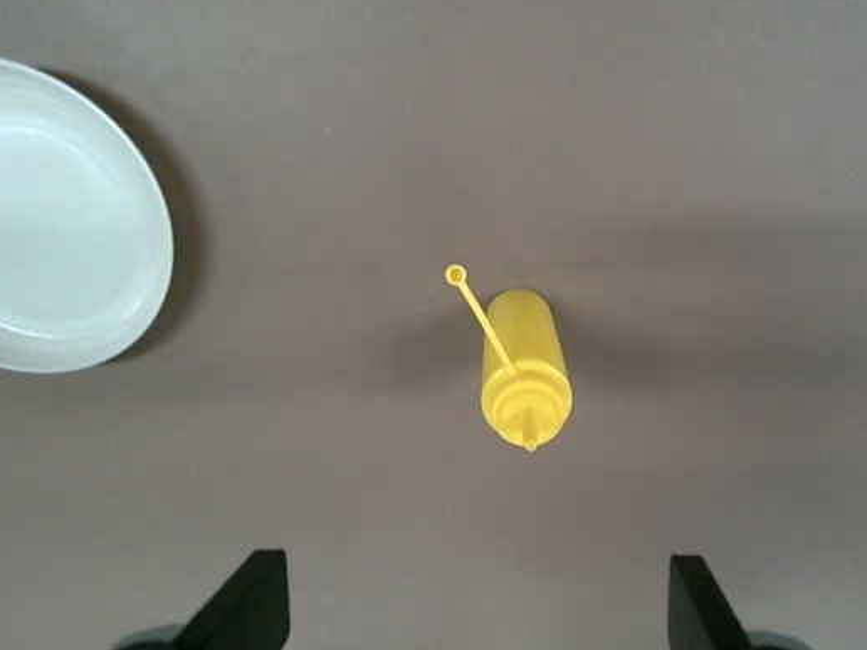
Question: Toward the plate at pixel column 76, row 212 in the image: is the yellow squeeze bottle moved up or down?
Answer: up

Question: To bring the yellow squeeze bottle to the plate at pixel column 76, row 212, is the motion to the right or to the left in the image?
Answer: left

